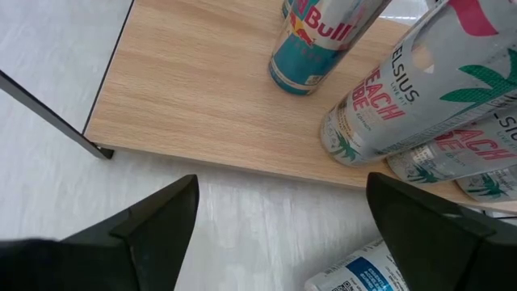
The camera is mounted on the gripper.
Q: In this picture, the carried can at [474, 149] is left of the gripper or right?
A: Right.
Q: Suppose you drive the end effector forward by 8.2 centimetres. Would you still come up short of the carried can at [474, 149]? True or false?
A: False.
